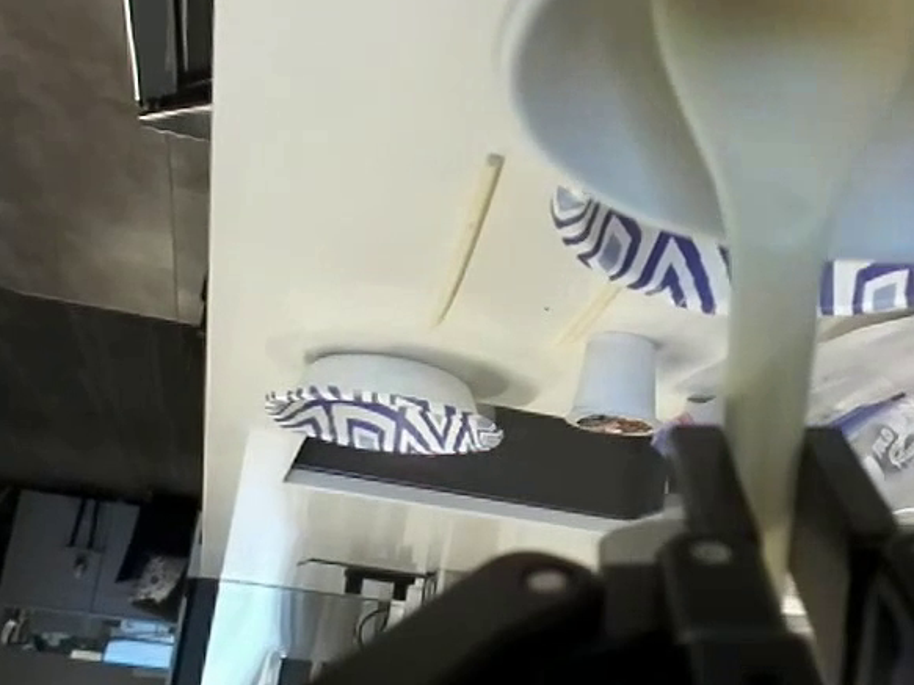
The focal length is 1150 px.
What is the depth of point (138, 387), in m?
5.174
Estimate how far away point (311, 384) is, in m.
0.681
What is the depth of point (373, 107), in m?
0.394
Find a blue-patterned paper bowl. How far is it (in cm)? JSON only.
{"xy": [377, 402], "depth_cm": 66.8}
